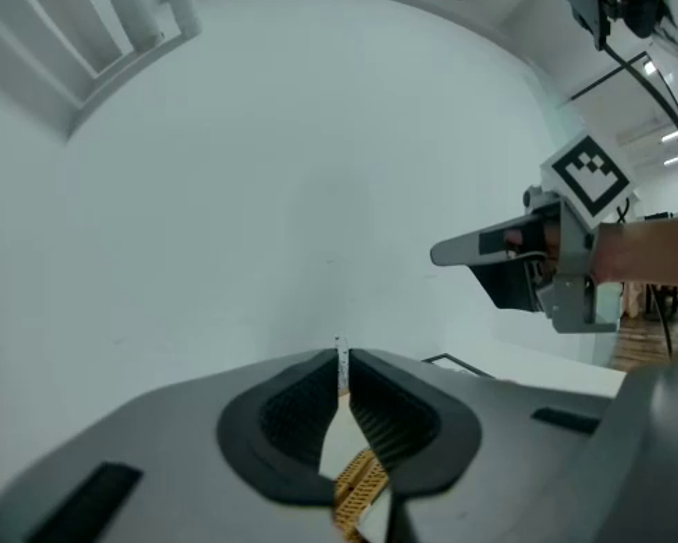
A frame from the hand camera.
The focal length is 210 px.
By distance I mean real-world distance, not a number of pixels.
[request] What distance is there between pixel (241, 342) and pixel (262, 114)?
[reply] About 566 mm.
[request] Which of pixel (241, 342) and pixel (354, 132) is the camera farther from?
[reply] Pixel (354, 132).
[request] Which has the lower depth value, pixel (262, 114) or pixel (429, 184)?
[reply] Pixel (262, 114).
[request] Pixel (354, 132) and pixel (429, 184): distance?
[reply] About 265 mm.
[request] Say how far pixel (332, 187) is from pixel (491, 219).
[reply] About 554 mm.
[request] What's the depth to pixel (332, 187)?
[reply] About 487 mm.
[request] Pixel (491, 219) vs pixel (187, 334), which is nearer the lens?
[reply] Pixel (187, 334).
